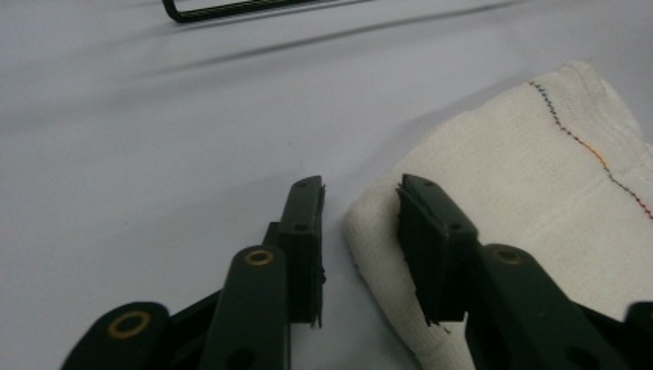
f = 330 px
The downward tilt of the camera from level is 63°.
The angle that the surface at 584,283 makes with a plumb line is 87°.
